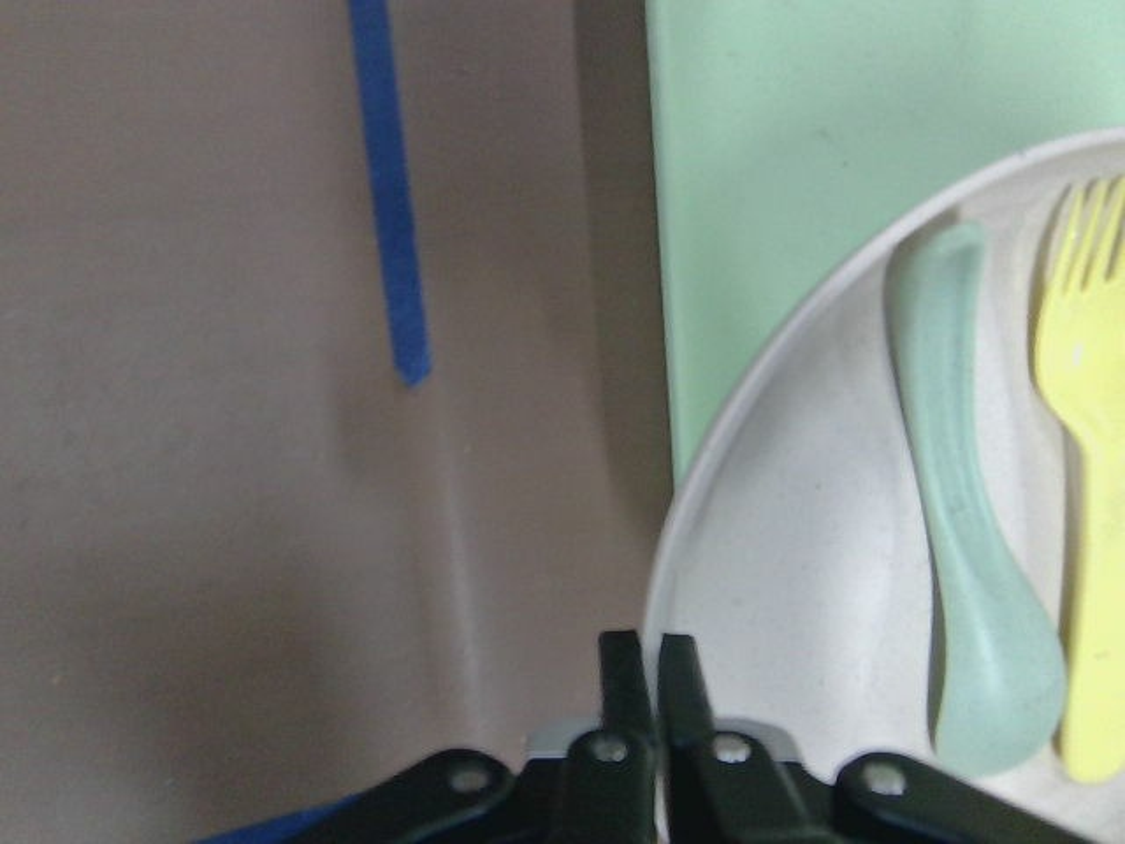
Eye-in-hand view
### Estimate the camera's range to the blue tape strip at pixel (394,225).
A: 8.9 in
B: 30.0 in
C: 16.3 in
A

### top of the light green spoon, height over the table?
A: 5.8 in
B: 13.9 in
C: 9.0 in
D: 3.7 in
D

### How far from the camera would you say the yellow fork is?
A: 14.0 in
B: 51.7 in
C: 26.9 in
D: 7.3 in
D

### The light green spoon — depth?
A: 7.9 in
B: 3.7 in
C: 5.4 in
A

